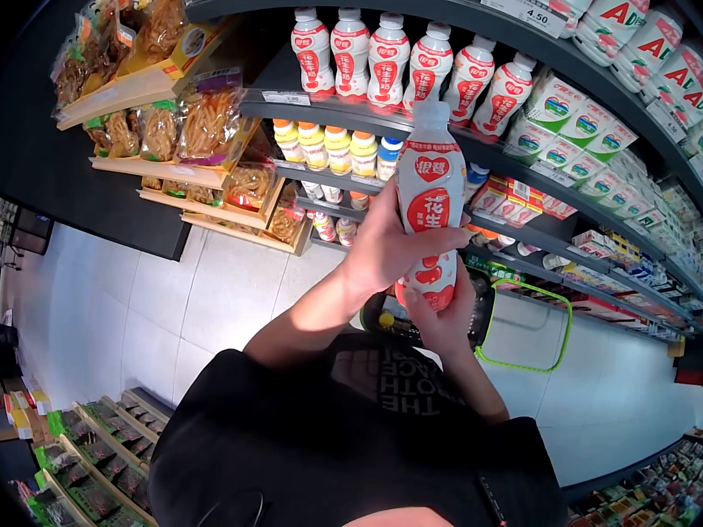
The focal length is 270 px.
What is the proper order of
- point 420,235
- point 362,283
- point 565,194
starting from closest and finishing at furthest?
point 420,235 < point 362,283 < point 565,194

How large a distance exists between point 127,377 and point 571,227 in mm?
2461

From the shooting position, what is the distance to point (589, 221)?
2.233ft

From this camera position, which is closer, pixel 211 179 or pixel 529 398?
pixel 211 179

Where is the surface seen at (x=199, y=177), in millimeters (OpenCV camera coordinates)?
(-384, -217, 579)

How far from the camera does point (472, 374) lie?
0.31m

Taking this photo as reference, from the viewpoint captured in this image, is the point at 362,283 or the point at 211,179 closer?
the point at 362,283

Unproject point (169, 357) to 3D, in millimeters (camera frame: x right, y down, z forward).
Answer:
(-1093, 553, 1273)

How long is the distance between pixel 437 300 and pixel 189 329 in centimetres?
154.0

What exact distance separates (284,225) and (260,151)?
1.627ft

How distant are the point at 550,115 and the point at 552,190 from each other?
0.726 ft

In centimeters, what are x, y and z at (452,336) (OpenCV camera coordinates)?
(10.9, 7.9, 27.0)

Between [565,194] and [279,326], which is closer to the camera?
[279,326]

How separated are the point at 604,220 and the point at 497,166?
1.107ft

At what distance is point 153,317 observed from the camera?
131.4 centimetres

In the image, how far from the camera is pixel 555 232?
64.8 cm

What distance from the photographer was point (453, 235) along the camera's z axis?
0.23 metres

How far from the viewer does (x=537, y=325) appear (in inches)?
49.99

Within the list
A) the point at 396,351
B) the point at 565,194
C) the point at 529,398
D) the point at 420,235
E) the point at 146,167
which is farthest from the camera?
the point at 529,398

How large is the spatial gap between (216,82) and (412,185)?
0.57 meters

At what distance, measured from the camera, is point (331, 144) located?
0.60 m

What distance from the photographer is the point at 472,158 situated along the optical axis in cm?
53.1

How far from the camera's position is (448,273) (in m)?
0.26
